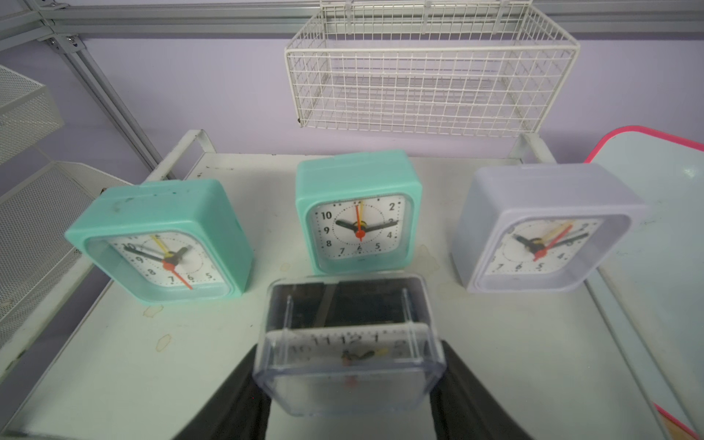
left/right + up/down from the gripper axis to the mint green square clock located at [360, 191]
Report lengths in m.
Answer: Right by 0.005 m / up by 0.047 m.
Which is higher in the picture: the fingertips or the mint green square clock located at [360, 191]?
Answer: The mint green square clock located at [360, 191].
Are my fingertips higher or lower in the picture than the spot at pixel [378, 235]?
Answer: Lower.
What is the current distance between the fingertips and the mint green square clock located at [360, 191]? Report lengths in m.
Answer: 0.062 m.
